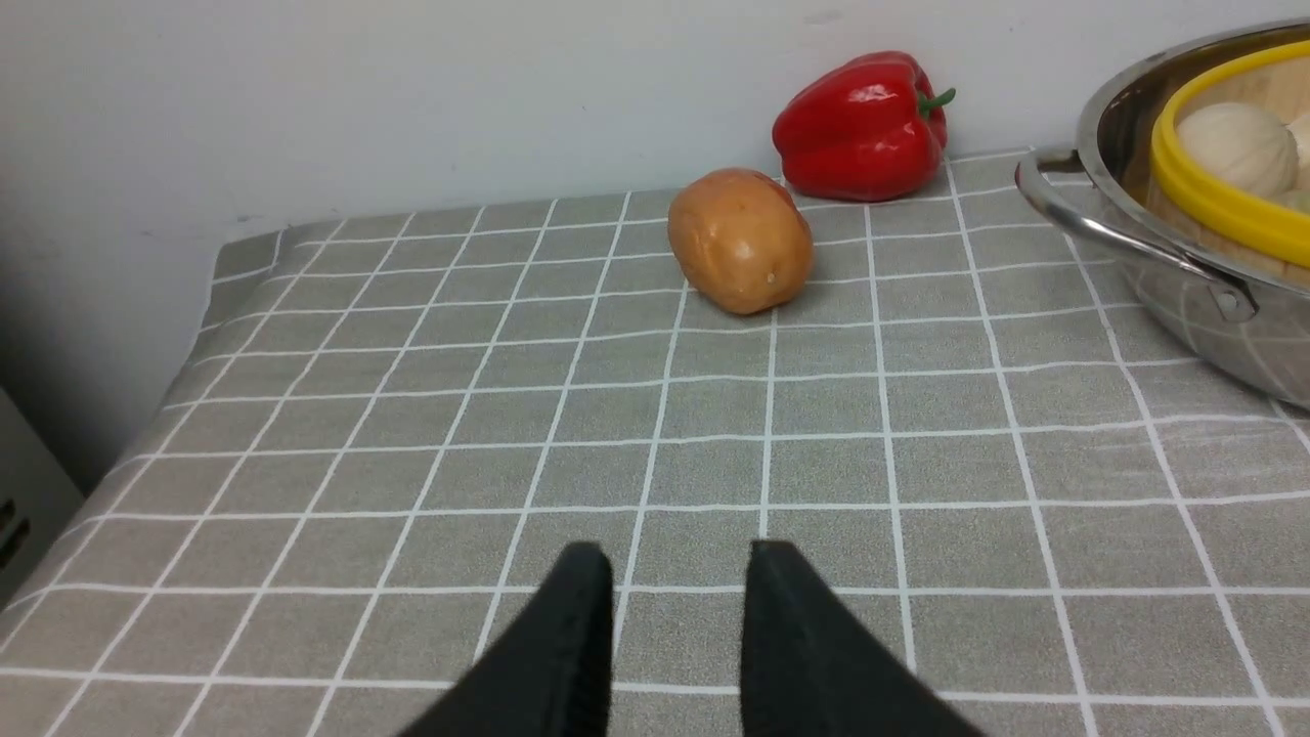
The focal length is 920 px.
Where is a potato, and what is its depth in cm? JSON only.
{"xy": [739, 228], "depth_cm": 41.2}
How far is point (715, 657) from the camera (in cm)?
29.4
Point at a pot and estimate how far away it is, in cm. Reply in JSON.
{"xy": [1225, 305], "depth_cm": 31.3}
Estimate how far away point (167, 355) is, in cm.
70.7
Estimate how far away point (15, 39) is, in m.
0.549
